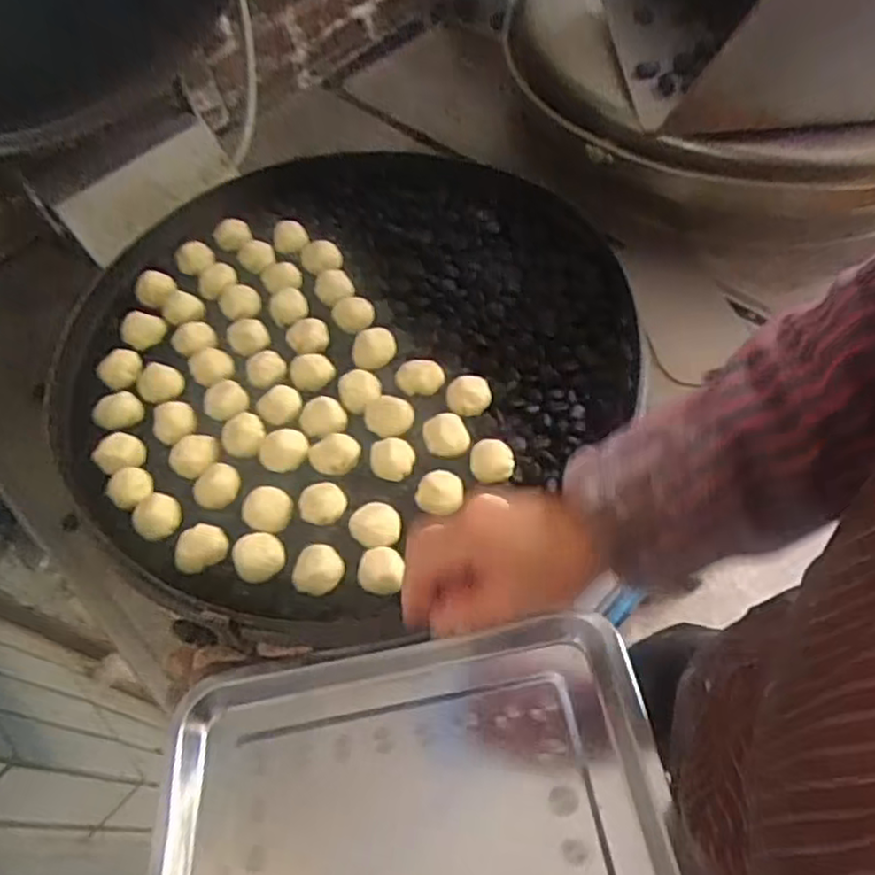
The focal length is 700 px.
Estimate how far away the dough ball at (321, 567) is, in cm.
56.0
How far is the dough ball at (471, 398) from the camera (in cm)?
63.2
